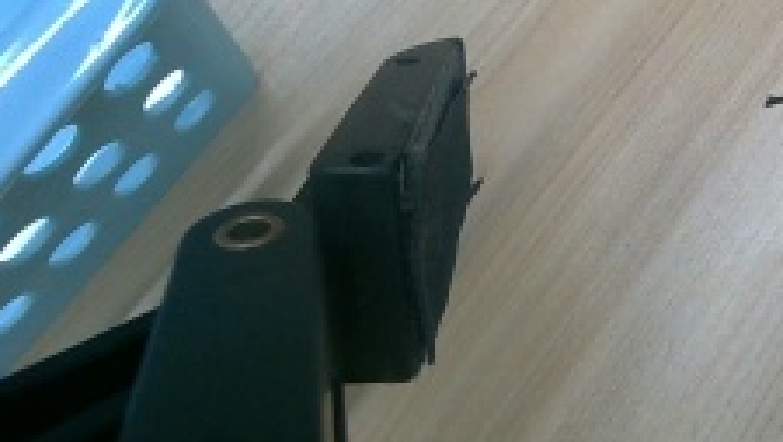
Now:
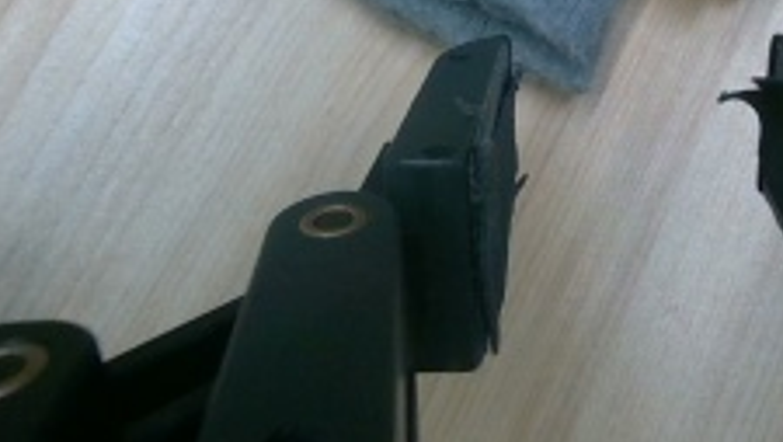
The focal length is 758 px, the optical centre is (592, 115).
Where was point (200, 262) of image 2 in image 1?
[406, 5]
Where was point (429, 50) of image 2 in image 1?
out of view
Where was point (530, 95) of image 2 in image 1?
out of view
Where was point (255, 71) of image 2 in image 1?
out of view
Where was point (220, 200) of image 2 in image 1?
out of view
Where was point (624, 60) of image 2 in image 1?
out of view
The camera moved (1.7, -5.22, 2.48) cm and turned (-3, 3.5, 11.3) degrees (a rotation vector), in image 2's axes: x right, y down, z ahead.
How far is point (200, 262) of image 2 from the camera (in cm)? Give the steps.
In image 1: (406, 5)
Lens distortion: small
With the camera's turn undone = (406, 5) rotated by (3, -3.5, -11.3) degrees = (332, 6)
Shift in y = 6 − 262 = -256 px
Pixels from centre = 6 − 115 = -109 px
Depth = (focal length × move down − pixels from centre × move ahead) ÷ shift = (758 × (-5.22) − (-109) × 2.48) ÷ (-256) = (-3956.76 − (-270.32)) ÷ (-256) = -3686.44 ÷ (-256) = 14.4 cm
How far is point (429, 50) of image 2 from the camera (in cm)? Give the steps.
In image 1: out of view, so can't triangulate
Depth ≈ 15.9 cm
